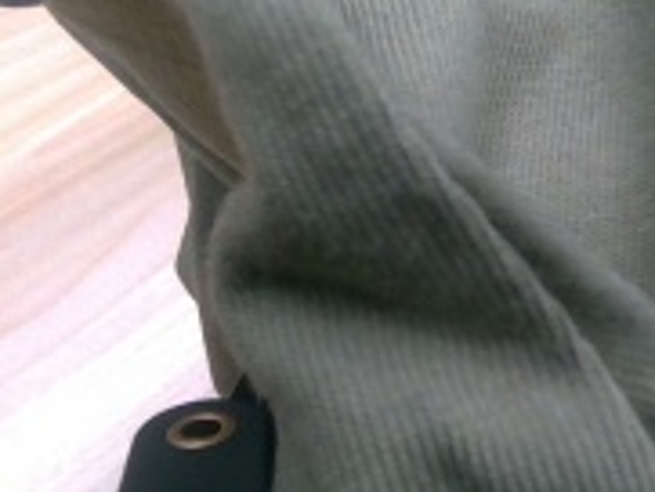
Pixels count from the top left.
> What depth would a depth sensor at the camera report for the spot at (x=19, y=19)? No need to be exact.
Maybe 0.36 m.
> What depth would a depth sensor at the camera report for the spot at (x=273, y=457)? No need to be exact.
Maybe 0.07 m.
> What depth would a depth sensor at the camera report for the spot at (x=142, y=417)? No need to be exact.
Maybe 0.25 m.
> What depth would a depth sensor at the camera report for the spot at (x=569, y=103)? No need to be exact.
Maybe 0.07 m.
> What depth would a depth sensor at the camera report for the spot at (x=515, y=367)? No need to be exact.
Maybe 0.06 m.
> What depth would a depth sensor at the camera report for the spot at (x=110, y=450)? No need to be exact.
Maybe 0.24 m.
